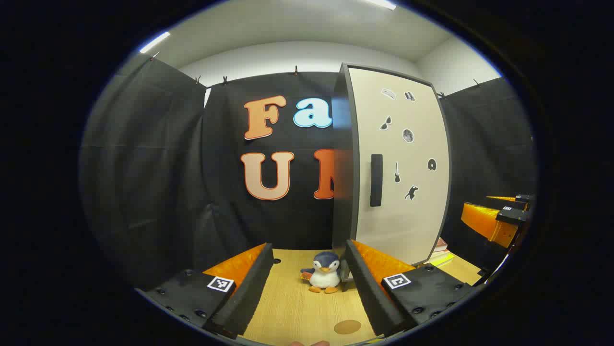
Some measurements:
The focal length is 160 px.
Question: How far are pixel (268, 150) and pixel (231, 266) from each other (centimeters)? Return JSON.
Answer: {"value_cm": 85.4}

Question: How far are pixel (398, 224) and pixel (383, 179) from each other (centimeters)? Return JSON.
Answer: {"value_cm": 17.6}

Question: How far are pixel (430, 245) and pixel (324, 247) from each other (centimeters)? Return JSON.
Answer: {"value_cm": 67.8}

Question: please estimate depth for pixel (398, 224)
Report lengths in centimeters. Return JSON.
Answer: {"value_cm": 39.7}

Question: What is the distance between the camera and pixel (231, 266) (centimeters)? Return JSON.
Answer: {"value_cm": 9.0}

Question: the depth at pixel (383, 179) (centimeters)? Return JSON.
Answer: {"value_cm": 38.3}

